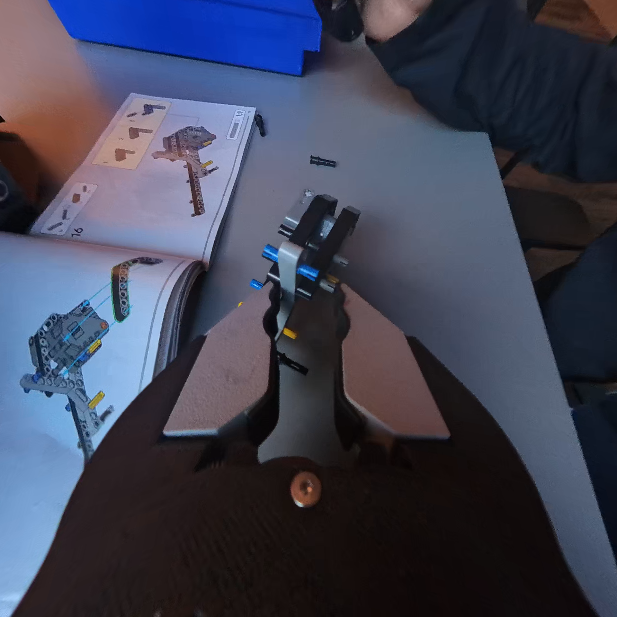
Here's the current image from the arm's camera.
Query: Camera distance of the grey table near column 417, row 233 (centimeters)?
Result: ~22.0 cm.
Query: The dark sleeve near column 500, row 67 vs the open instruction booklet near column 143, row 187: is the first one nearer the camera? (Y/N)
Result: N.
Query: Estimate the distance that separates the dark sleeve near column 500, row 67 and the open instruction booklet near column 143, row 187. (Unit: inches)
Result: ~13.5 in.
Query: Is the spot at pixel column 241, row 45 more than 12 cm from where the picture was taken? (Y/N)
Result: Y.
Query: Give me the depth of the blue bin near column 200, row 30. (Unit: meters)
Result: ~0.273 m.
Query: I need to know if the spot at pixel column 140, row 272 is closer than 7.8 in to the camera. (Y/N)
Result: Y.
